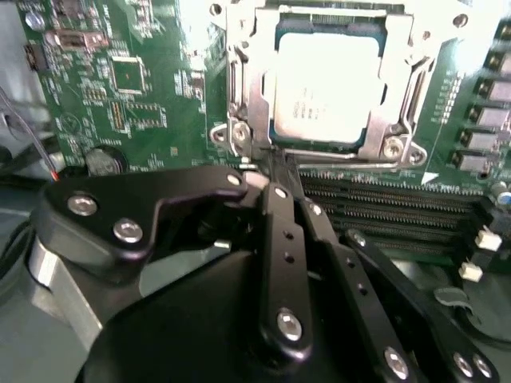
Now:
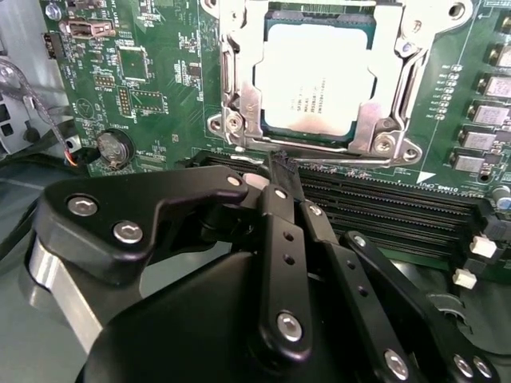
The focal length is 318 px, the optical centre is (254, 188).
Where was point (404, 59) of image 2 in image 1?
[412, 67]
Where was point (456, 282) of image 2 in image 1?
[463, 275]
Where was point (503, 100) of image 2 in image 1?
[502, 103]
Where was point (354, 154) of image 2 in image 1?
[363, 159]
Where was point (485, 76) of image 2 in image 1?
[485, 81]
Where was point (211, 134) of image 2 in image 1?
[214, 146]
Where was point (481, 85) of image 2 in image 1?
[483, 90]
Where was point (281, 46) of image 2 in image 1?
[292, 55]
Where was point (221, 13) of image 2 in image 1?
[228, 22]
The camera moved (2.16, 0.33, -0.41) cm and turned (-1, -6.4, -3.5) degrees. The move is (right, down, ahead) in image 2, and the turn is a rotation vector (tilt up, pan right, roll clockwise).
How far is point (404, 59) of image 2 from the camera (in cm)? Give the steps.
In image 1: (412, 67)
Lens distortion: small
With the camera's turn undone = (412, 67) rotated by (1, 6.4, 3.5) degrees = (468, 64)
Parallax in x = 468 - 404 = 64 px
Pixels from centre = 468 - 254 = 214 px
Depth = (focal length × move right - pixels from centre × move ahead) / parallax = (318 × 2.16 - 214 × (-0.41)) / 64 = (686.88 - (-87.74)) / 64 = 774.62 / 64 = 12.1 cm
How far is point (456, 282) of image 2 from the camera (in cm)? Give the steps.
In image 1: (463, 275)
Lens distortion: small
With the camera's turn undone = (463, 275) rotated by (1, 6.4, 3.5) degrees = (511, 291)
Parallax in x = 511 - 456 = 55 px
Pixels from centre = 511 - 254 = 257 px
Depth = (focal length × move right - pixels from centre × move ahead) / parallax = (318 × 2.16 - 257 × (-0.41)) / 55 = (686.88 - (-105.37)) / 55 = 792.25 / 55 = 14.4 cm
